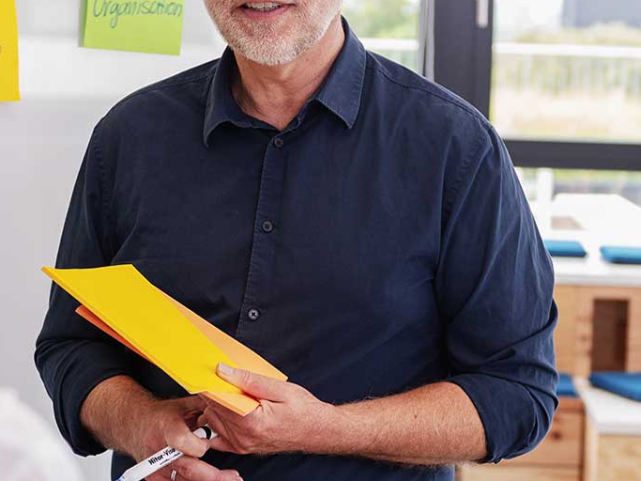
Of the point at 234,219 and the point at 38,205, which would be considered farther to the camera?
the point at 38,205

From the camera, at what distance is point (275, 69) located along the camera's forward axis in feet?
5.18

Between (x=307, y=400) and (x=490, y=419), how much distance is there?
0.22 metres

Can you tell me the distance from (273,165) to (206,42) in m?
0.63

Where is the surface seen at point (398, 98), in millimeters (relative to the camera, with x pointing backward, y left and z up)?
(-1603, -86, 157)

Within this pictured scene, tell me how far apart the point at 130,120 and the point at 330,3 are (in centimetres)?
26

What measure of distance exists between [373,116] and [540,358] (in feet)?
1.03

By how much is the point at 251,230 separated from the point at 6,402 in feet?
2.99

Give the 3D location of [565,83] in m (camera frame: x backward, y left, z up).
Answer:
(-5.01, -0.84, 0.54)

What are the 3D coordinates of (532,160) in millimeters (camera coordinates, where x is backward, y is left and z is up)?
(-5048, -736, 279)

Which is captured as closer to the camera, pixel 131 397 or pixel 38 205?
pixel 131 397

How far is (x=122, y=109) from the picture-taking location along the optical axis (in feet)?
5.47

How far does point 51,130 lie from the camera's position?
195 cm

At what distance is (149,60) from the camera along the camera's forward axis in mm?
2056

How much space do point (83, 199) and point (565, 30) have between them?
3.59 m

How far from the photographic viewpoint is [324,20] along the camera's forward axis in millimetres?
1573

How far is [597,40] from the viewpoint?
5.00 meters

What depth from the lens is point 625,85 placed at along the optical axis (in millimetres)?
5022

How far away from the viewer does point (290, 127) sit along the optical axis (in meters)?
1.57

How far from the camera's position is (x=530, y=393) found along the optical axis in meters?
1.53
